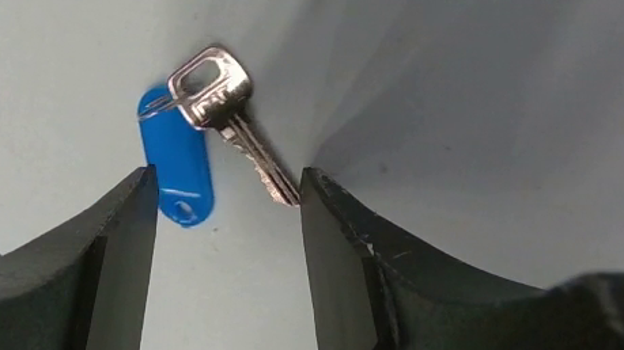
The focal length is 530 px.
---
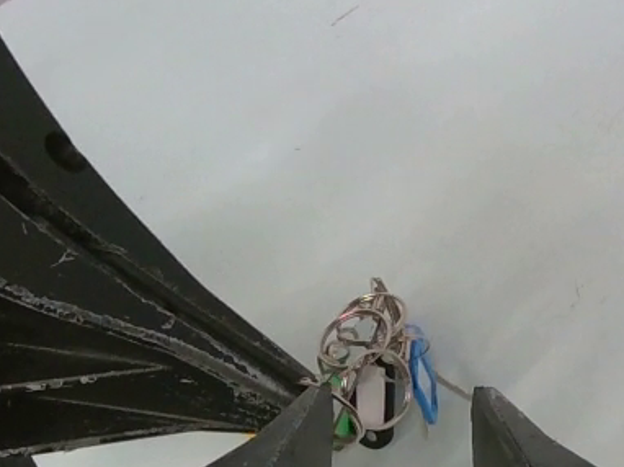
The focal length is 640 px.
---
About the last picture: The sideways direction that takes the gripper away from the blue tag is left.
